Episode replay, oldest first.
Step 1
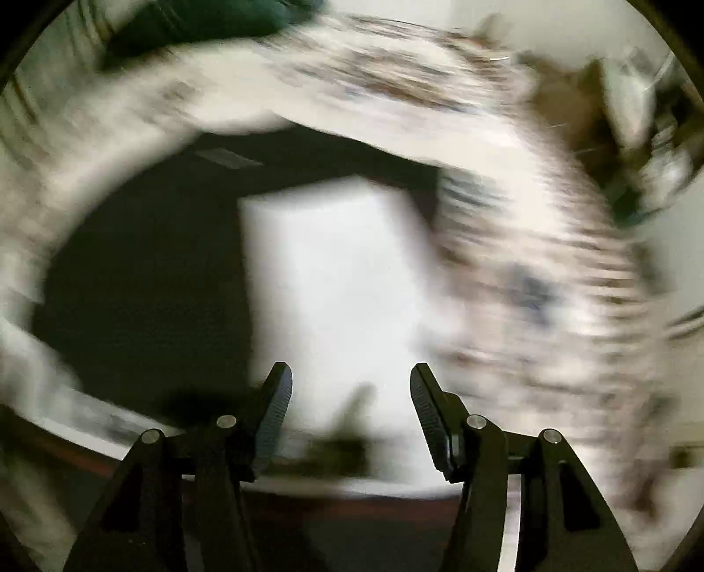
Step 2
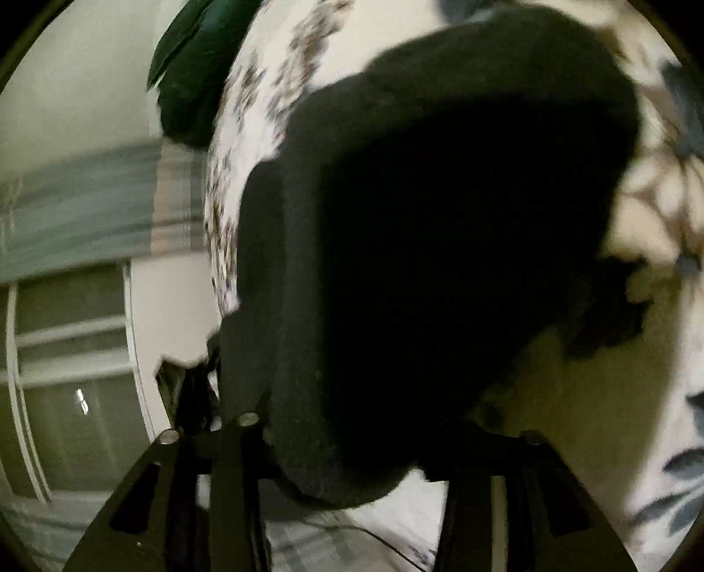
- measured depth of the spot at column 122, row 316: 115cm
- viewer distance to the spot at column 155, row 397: 108cm
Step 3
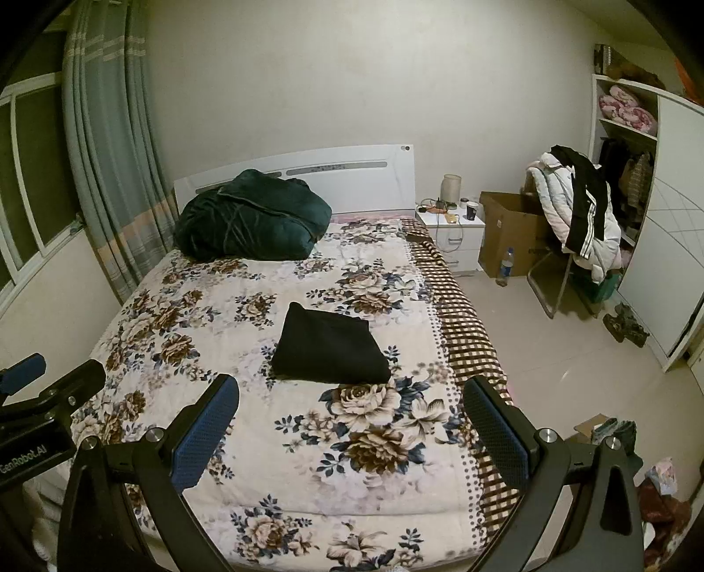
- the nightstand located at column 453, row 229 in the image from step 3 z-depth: 171cm
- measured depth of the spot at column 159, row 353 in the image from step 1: 11cm
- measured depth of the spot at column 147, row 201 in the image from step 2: 118cm
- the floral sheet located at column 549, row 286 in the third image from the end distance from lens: 15cm
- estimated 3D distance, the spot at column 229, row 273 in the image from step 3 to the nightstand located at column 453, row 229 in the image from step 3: 143cm
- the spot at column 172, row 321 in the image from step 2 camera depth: 123cm
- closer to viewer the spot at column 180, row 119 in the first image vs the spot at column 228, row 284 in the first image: the spot at column 228, row 284 in the first image
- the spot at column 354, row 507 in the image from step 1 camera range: 10cm
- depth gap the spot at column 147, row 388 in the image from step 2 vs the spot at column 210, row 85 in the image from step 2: 45cm
